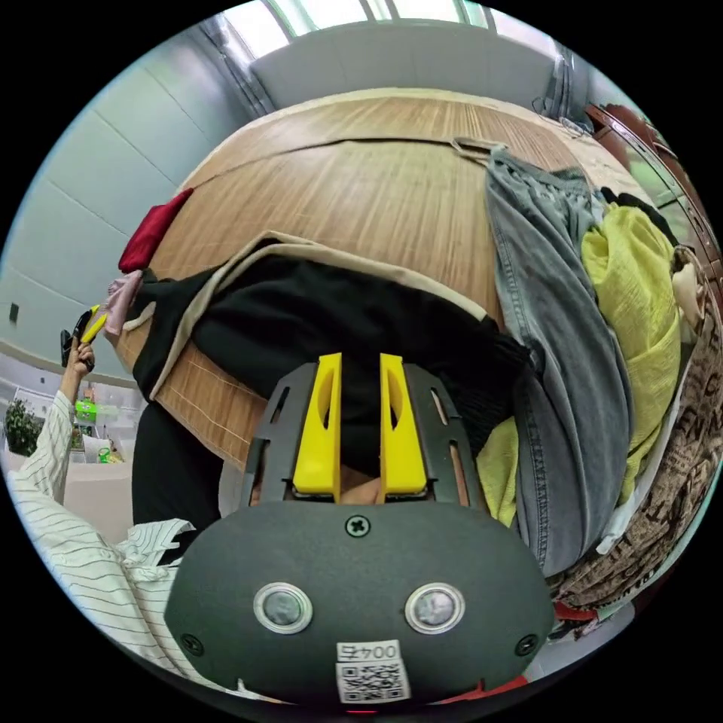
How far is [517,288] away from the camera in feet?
0.769

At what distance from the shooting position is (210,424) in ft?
1.040

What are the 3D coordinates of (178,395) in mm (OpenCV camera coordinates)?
(-402, 65, 351)

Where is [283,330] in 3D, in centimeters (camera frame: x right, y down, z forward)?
(-11.7, -5.4, 29.9)

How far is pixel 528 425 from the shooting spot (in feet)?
0.680

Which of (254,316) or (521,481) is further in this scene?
(254,316)

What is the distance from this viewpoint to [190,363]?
1.182 ft

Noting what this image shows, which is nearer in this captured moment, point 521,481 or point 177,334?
point 521,481

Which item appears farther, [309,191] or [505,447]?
[309,191]

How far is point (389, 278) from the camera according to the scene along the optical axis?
0.929 feet

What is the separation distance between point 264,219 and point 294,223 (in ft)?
0.342

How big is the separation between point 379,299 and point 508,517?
358 millimetres

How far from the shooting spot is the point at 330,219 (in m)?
0.370

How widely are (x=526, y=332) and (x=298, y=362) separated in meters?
0.298

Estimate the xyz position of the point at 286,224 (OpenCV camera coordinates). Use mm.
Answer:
(-168, -315, 390)

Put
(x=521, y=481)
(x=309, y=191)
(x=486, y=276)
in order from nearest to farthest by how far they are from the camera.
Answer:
(x=521, y=481) < (x=486, y=276) < (x=309, y=191)

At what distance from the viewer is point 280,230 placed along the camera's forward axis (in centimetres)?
38.9

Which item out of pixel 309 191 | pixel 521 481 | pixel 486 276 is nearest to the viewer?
pixel 521 481

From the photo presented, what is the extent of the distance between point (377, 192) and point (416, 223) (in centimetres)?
13.2

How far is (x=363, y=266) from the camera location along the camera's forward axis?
287 mm

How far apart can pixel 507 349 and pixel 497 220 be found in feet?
0.814

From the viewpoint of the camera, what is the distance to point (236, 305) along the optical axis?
31.5 centimetres

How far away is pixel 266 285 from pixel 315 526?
34.4 cm
